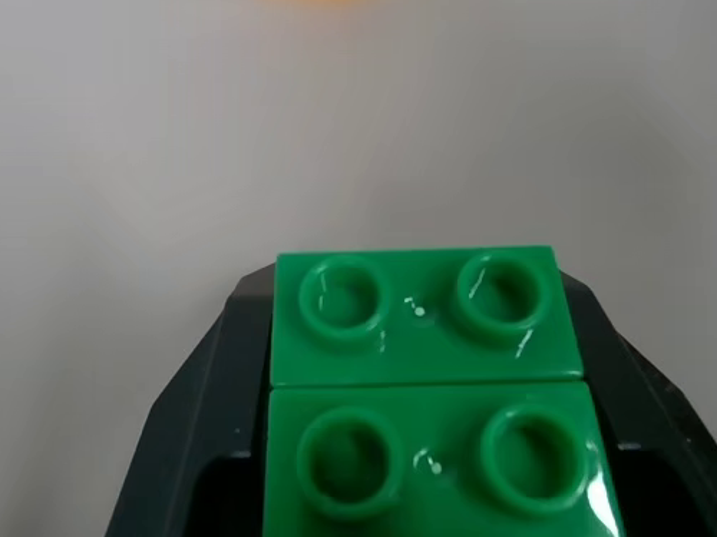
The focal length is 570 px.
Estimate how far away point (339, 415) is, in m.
0.060
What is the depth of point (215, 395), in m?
0.068
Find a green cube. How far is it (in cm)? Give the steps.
Position in the image: (410, 317)
Edges: (274, 321), (568, 312)
Size in pixels = √((568 − 274)² + (321 − 312)²) = 294 px
Physical size ≈ 3.7 cm
Distance = focal length × physical size ÷ size in pixels = 570 × 3.7 ÷ 294 = 7.2 cm
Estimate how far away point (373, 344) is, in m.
0.068
